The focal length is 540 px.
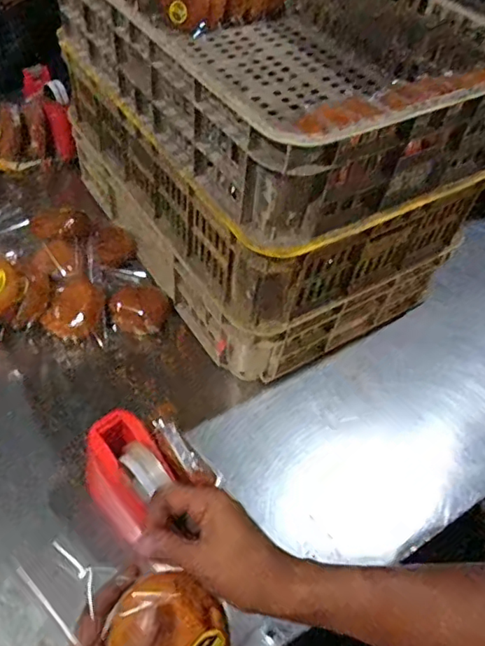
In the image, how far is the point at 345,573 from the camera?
0.416 m

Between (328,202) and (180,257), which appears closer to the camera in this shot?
(328,202)

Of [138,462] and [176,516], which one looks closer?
[176,516]

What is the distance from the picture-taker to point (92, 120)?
0.864 m

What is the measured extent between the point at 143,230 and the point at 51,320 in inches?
8.06

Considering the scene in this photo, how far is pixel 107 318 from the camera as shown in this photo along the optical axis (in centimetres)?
80.0

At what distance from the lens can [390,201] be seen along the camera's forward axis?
0.618 m

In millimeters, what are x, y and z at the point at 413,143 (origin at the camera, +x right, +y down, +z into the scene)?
(182, -192, 583)

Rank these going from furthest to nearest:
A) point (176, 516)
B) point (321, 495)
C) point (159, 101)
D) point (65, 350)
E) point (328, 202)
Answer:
point (65, 350) > point (321, 495) > point (159, 101) > point (328, 202) > point (176, 516)

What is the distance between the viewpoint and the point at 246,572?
40.5cm

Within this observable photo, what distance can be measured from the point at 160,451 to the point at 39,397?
232 millimetres

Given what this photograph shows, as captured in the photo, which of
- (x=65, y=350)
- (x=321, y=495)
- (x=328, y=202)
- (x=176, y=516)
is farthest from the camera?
(x=65, y=350)

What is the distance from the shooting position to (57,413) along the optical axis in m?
0.737

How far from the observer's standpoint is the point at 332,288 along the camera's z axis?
706 millimetres

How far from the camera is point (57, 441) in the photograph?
0.713 metres

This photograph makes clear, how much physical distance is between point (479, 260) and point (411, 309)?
235 millimetres

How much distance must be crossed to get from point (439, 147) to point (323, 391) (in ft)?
1.175

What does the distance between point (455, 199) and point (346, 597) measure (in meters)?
0.500

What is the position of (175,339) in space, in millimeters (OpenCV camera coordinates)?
(-103, 24, 830)

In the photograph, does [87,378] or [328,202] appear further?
[87,378]

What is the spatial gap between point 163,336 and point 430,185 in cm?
42.6

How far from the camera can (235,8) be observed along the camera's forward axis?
34.59 inches

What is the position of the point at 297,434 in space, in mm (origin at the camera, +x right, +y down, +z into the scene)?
(73, 150, 752)
